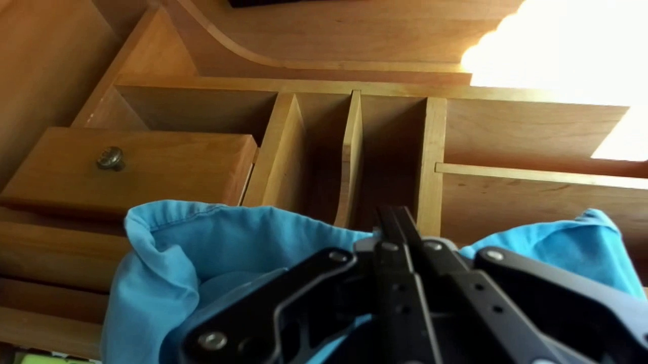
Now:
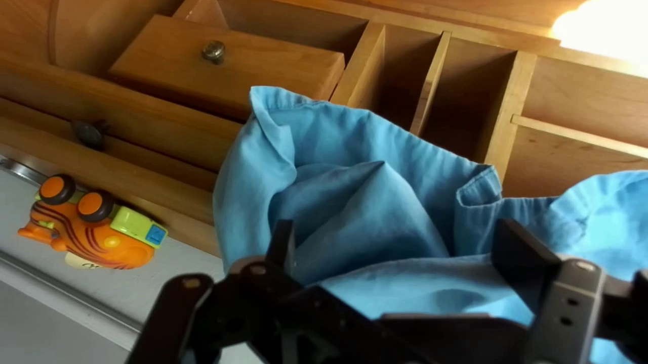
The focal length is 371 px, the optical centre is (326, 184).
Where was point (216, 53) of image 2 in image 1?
[113, 160]
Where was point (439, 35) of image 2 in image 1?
[350, 95]
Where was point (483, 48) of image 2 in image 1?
[395, 100]
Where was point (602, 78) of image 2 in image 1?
[513, 108]
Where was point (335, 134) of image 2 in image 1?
[241, 236]
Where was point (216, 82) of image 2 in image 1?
[118, 191]
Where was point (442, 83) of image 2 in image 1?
[366, 137]
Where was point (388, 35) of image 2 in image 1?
[301, 102]
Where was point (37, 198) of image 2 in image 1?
out of view
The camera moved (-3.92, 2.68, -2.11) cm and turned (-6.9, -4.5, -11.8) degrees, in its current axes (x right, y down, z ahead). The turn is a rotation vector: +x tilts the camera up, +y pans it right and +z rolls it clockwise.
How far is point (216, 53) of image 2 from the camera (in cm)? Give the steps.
Same point in image 1: (113, 160)
Lens distortion: small
Without the rotation = (113, 160) rotated by (6.9, 4.5, 11.8) degrees = (160, 77)
Disparity in x = 160 - 216 = -56 px
Pixels from centre = 160 - 326 = -166 px
Depth = (focal length * move right - pixels from centre * move ahead) / disparity = (371 * (-3.92) - (-166) * (-2.11)) / (-56) = (-1454.32 - 350.26) / (-56) = -1804.58 / (-56) = 32.2 cm
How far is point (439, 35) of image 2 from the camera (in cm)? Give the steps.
Same point in image 1: (350, 95)
Lens distortion: small
Without the rotation = (350, 95) rotated by (6.9, 4.5, 11.8) degrees = (404, 56)
Disparity in x = 404 - 439 = -35 px
Pixels from centre = 404 - 326 = 78 px
Depth = (focal length * move right - pixels from centre * move ahead) / disparity = (371 * (-3.92) - 78 * (-2.11)) / (-35) = (-1454.32 - (-164.58)) / (-35) = -1289.74 / (-35) = 36.8 cm
